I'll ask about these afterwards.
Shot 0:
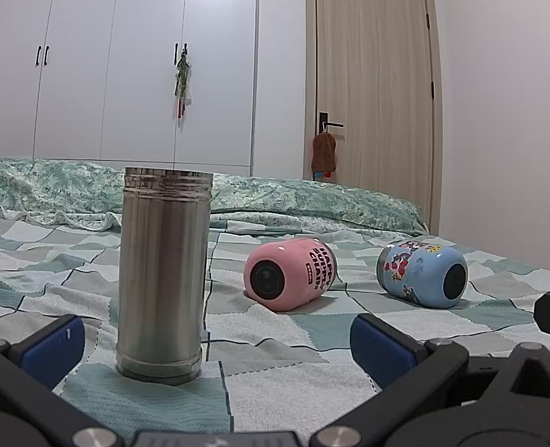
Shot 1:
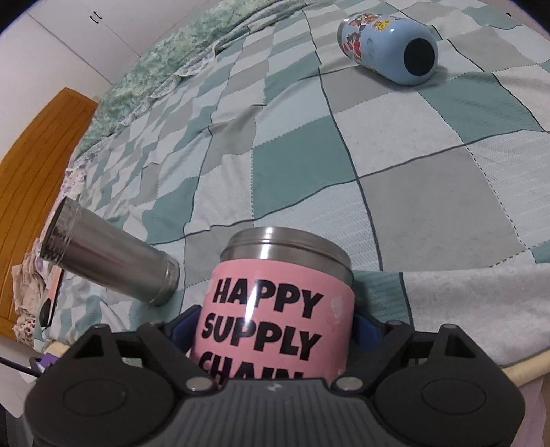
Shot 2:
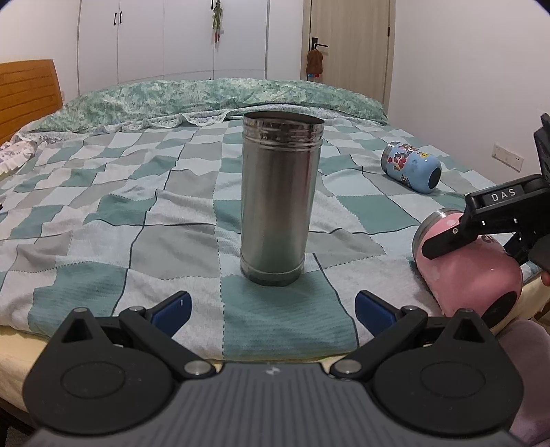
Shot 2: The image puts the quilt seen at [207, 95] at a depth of 94 centimetres.
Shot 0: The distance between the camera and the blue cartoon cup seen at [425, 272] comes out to 50 centimetres.
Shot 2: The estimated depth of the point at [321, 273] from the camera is 25 centimetres.
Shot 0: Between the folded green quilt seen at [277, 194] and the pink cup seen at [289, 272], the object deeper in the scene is the folded green quilt.
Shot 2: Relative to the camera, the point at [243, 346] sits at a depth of 17 centimetres.
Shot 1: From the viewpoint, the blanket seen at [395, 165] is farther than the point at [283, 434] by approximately 14 centimetres.
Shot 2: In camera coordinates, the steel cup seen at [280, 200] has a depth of 19 centimetres.
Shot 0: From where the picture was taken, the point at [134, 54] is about 217 centimetres away.
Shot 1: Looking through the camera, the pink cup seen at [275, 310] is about 9 centimetres away.
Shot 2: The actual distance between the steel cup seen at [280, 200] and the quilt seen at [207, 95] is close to 96 centimetres.
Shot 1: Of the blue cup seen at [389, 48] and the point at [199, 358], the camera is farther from the blue cup seen at [389, 48].
